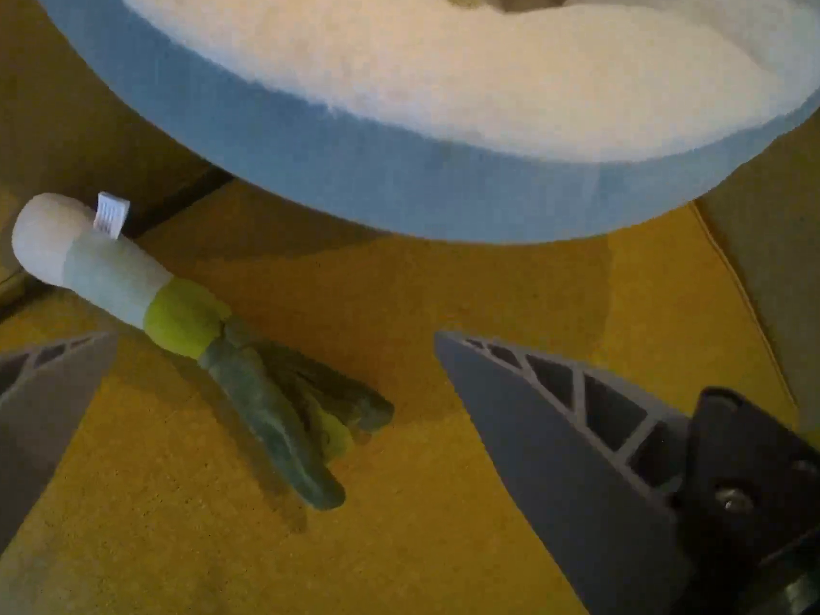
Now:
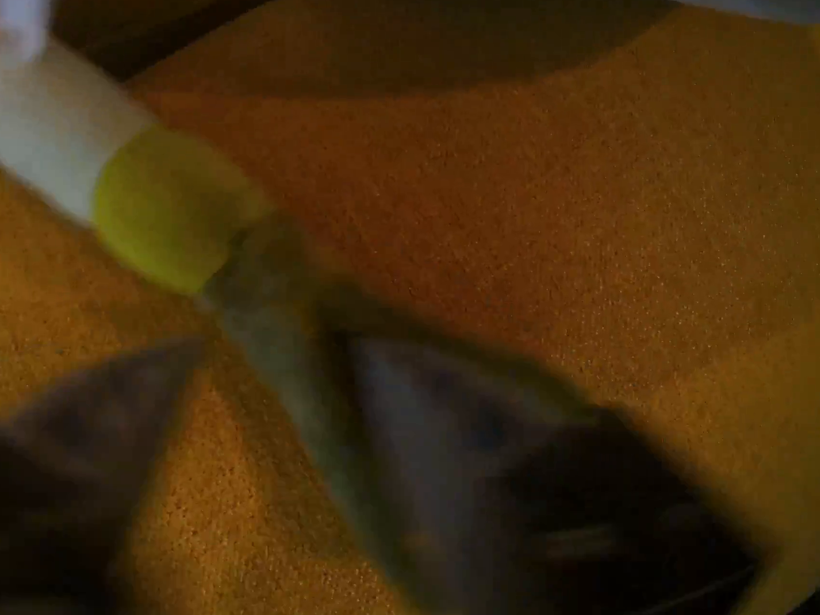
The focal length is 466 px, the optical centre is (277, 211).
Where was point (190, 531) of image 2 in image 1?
[182, 501]
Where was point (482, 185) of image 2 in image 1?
[335, 304]
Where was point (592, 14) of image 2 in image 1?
hidden
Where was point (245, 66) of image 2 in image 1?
[205, 239]
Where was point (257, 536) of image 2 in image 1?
[219, 501]
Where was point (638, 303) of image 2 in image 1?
[428, 365]
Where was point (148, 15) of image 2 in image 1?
[144, 199]
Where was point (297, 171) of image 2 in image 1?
[235, 300]
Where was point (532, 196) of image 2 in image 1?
[363, 308]
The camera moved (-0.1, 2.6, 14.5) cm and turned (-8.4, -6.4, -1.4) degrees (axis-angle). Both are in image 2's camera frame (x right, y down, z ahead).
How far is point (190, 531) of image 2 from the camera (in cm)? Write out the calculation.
Match in image 1: (182, 501)
Lens distortion: too large to triangulate
Depth by eye ≈ 13.6 cm
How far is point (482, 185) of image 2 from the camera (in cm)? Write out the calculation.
Match in image 1: (335, 304)
Lens distortion: small
Corrected for the turn = (335, 304) rotated by (8.4, 6.4, 1.4) degrees = (386, 238)
Disparity in x = 386 - 482 = -96 px
Pixels from centre = 386 - 277 = 109 px
Depth = (focal length * move right - pixels from centre * move ahead) / disparity = (466 * (-0.1) - 109 * 14.5) / (-96) = (-46.6 - 1580.5) / (-96) = -1627.1 / (-96) = 16.9 cm
